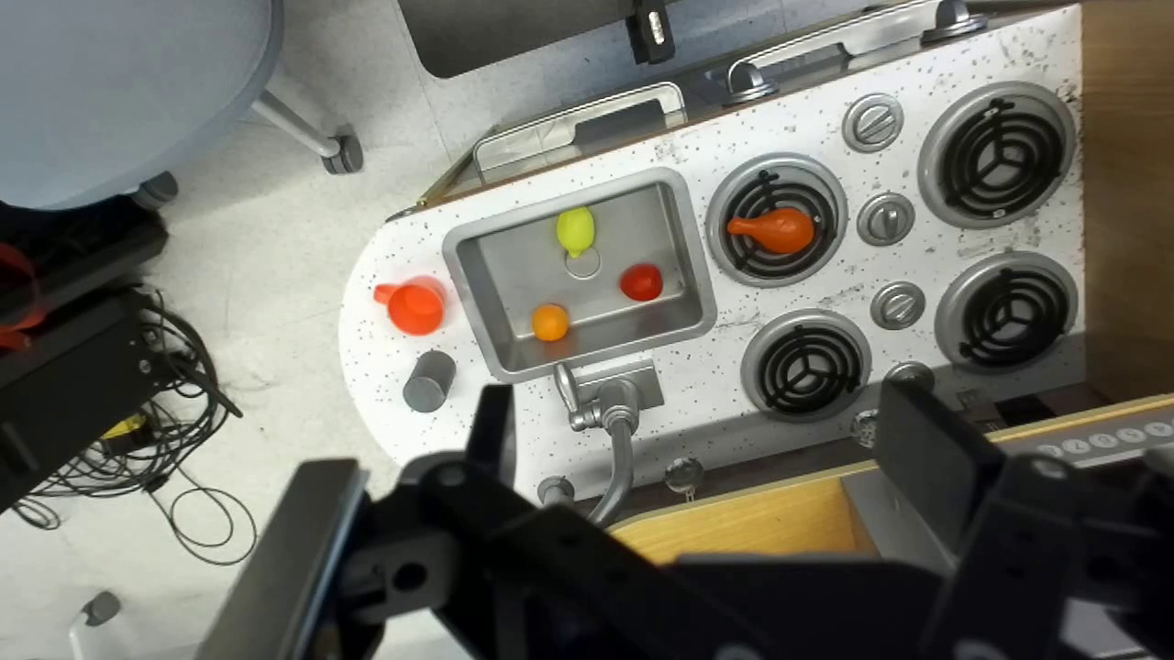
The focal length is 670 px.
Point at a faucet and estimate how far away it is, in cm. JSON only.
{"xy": [609, 413], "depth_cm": 66.7}
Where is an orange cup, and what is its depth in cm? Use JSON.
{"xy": [414, 299], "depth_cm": 65.2}
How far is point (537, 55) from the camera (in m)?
1.122
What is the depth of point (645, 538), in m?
0.613
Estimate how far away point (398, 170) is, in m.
1.214
